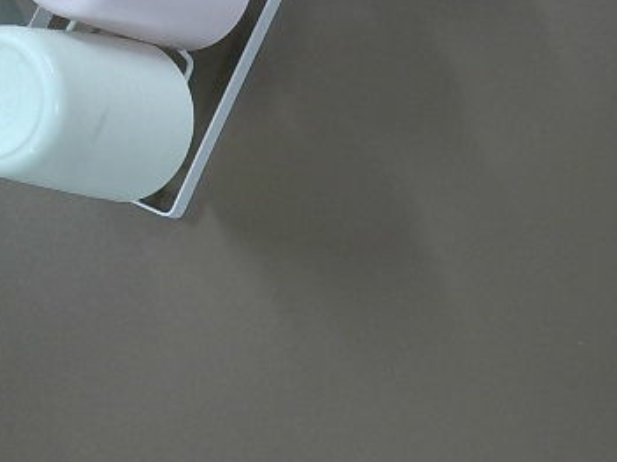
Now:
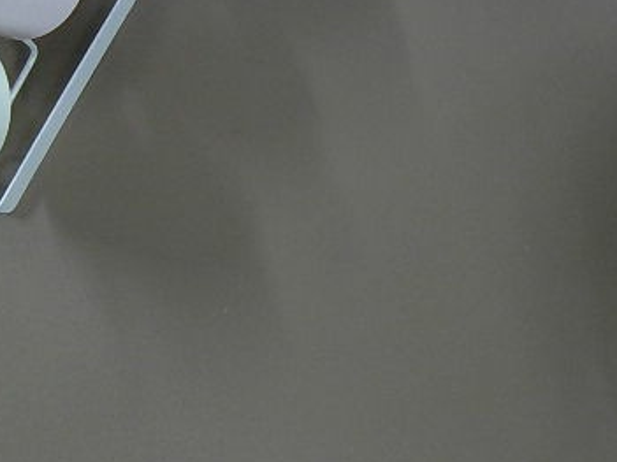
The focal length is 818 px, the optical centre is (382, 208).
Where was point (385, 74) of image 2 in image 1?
[526, 53]
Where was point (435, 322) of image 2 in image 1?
[599, 288]
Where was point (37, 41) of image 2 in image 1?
[194, 53]
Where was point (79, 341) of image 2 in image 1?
[257, 333]
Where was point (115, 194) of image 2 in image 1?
[277, 191]
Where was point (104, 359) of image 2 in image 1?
[282, 347]
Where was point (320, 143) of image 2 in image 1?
[469, 125]
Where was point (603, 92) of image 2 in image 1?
out of view
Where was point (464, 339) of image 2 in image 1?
out of view
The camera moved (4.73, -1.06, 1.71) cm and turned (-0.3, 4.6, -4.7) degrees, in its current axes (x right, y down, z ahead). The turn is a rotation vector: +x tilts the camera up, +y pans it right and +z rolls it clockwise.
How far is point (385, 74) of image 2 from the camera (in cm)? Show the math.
In image 1: (526, 53)
Lens distortion: small
Corrected for the turn = (526, 53) rotated by (0.3, -4.6, 4.7) degrees = (471, 60)
Parallax in x = 471 - 385 = 86 px
Pixels from centre = 471 - 382 = 89 px
Depth = (focal length * move right - pixels from centre * move ahead) / parallax = (818 * 4.73 - 89 * 1.71) / 86 = (3869.14 - 152.19) / 86 = 3716.95 / 86 = 43.2 cm
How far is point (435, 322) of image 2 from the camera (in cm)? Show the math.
In image 1: (599, 288)
Lens distortion: small
Corrected for the turn = (599, 288) rotated by (0.3, -4.6, 4.7) degrees = (523, 297)
Parallax in x = 523 - 435 = 88 px
Pixels from centre = 523 - 382 = 141 px
Depth = (focal length * move right - pixels from centre * move ahead) / parallax = (818 * 4.73 - 141 * 1.71) / 88 = (3869.14 - 241.11) / 88 = 3628.03 / 88 = 41.2 cm
